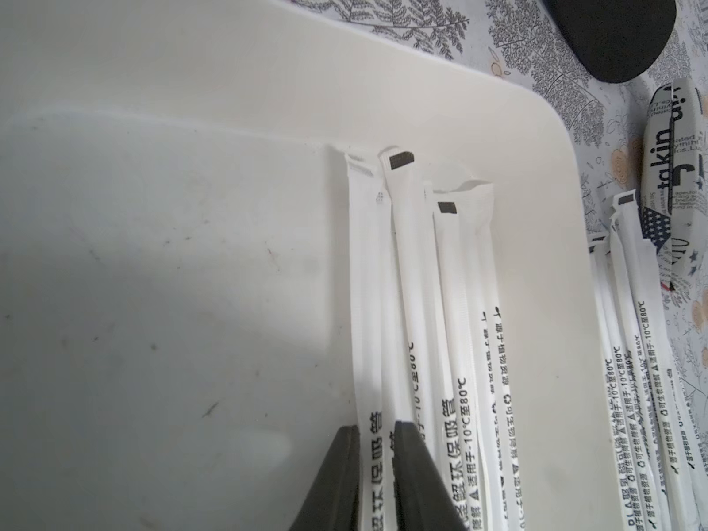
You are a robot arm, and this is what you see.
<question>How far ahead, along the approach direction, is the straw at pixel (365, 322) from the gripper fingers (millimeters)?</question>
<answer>22 millimeters.</answer>
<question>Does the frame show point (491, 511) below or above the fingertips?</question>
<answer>Below.</answer>
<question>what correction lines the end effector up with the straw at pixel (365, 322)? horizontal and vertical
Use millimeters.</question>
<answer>Left 2 millimeters, up 25 millimeters.</answer>
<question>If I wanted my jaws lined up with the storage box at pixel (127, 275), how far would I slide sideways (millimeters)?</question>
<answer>Left 63 millimeters.</answer>
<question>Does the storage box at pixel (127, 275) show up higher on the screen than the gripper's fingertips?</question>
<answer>Yes.</answer>
